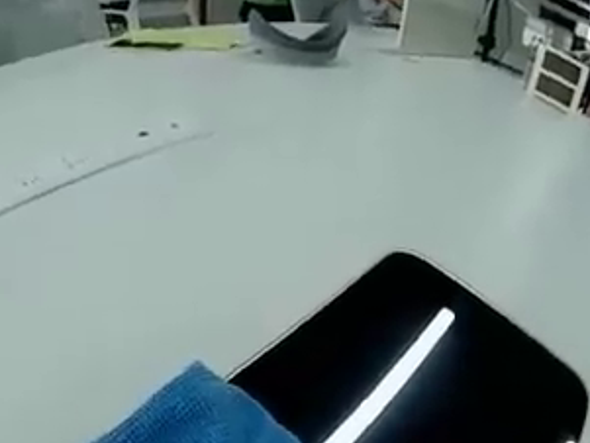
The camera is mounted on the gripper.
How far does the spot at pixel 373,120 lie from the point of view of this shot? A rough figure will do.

Close to 49 cm.

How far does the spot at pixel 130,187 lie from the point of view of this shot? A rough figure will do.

Close to 29 cm.

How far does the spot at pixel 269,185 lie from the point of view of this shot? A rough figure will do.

Close to 32 cm.

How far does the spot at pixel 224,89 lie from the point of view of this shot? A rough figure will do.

Close to 52 cm.

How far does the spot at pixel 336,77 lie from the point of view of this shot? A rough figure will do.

Close to 65 cm.

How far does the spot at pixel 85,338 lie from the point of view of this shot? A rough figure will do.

Close to 18 cm.

